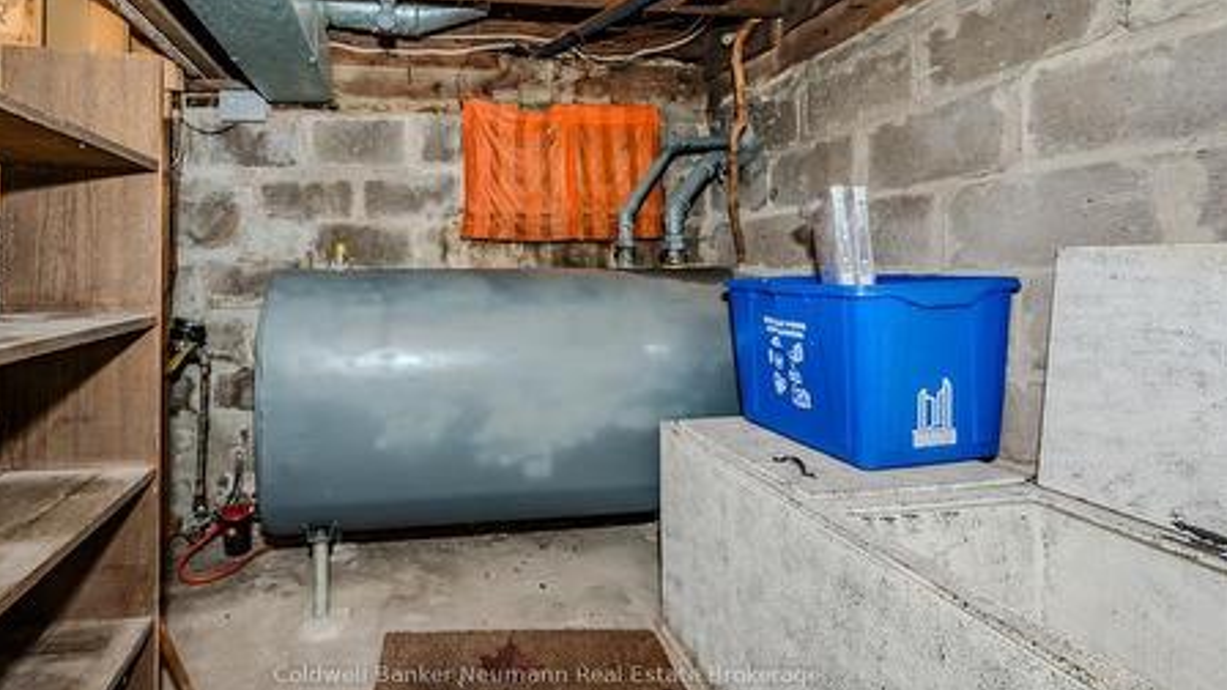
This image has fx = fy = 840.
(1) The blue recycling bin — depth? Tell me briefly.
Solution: About 1.38 meters from the camera.
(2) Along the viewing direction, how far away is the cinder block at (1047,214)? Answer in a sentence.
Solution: It's about 1.39 meters away.
